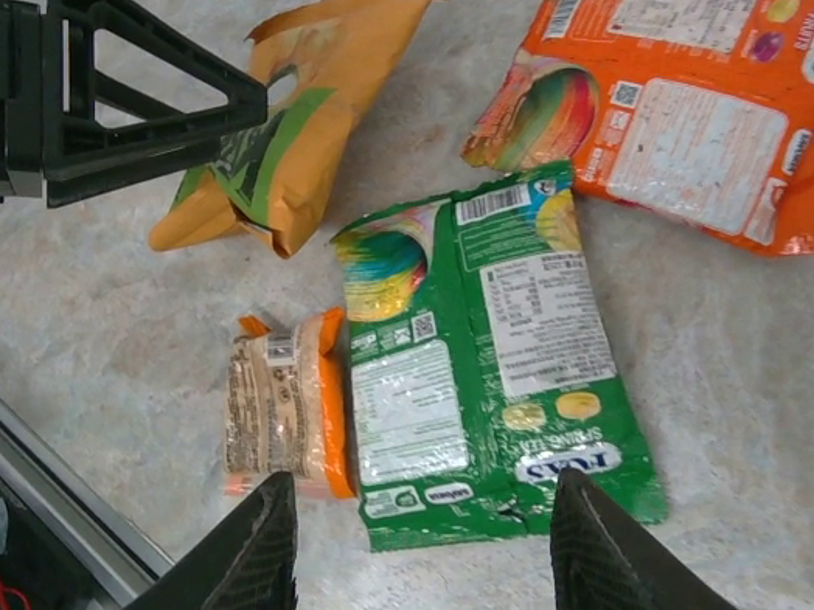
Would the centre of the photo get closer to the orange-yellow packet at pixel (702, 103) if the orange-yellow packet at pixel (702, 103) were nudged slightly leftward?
Yes.
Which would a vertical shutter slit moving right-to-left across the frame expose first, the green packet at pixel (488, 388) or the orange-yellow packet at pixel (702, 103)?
The orange-yellow packet.
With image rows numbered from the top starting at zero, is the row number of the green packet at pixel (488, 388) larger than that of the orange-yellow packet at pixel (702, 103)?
Yes.
